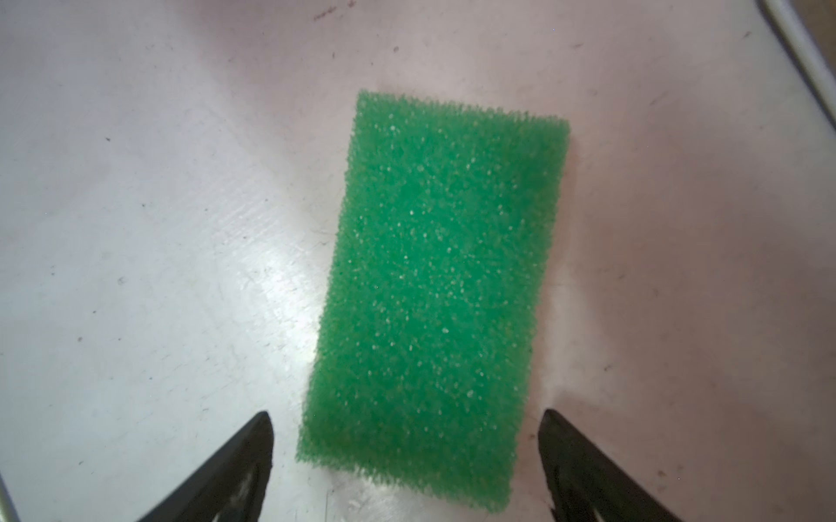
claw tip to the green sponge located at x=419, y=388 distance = 0.6 in
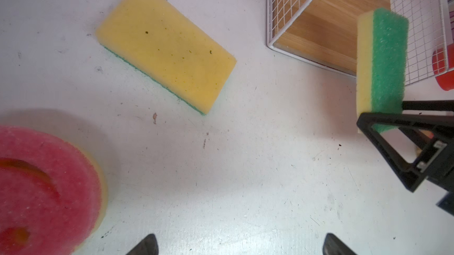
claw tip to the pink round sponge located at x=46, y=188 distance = 5.2 in
